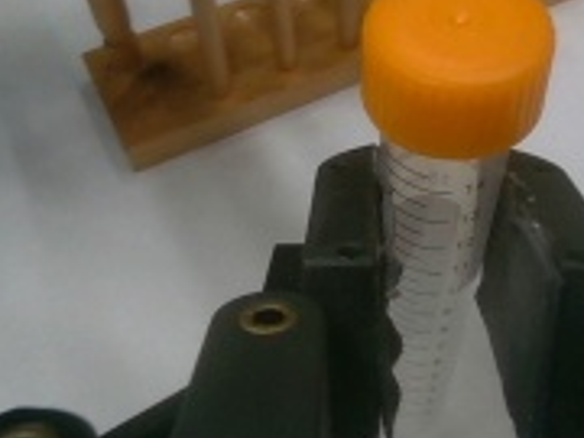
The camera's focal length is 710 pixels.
Prompt: Report the point-to-point distance between the orange-capped tube at [442, 206] and the spot at [358, 287].
Response: 0.014 metres

Prompt: Report the point-to-point distance between the spot at [228, 50] and the spot at [575, 66].
A) 0.157 metres B) 0.034 metres C) 0.056 metres D) 0.094 metres
Response: A

Prompt: Report the point-to-point distance between the spot at [189, 368] and the spot at [160, 238].
A) 0.027 metres B) 0.056 metres
Response: B

Prompt: Report the point-to-point distance between the spot at [102, 92] and the spot at [261, 254].
A) 0.219 metres B) 0.103 metres C) 0.150 metres D) 0.319 metres
Response: B

Prompt: From the camera, how far is the spot at [228, 50]?
A) 0.314 metres B) 0.070 metres C) 0.190 metres D) 0.115 metres
Response: A

Prompt: Is the gap between the camera and the orange-capped tube at [442, 206] smaller than 0.033 metres?
A) No B) Yes
Response: A

Prompt: Depth of the spot at [358, 287] from the viewer?
A) 0.076 metres B) 0.050 metres C) 0.115 metres D) 0.033 metres
Response: A

